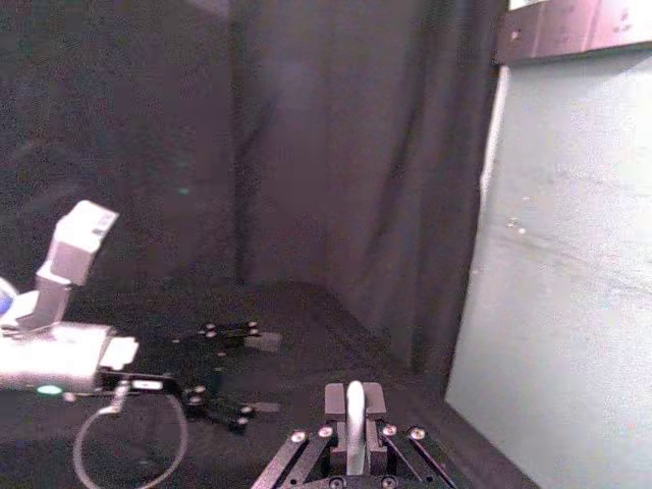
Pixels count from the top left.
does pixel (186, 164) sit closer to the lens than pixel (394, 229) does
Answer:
yep
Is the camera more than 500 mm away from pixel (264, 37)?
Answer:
yep
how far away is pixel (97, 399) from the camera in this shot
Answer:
roughly 459 mm
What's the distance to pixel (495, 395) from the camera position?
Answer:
roughly 808 mm
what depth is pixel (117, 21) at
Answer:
roughly 618 mm
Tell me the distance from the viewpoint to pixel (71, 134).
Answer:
roughly 650 mm
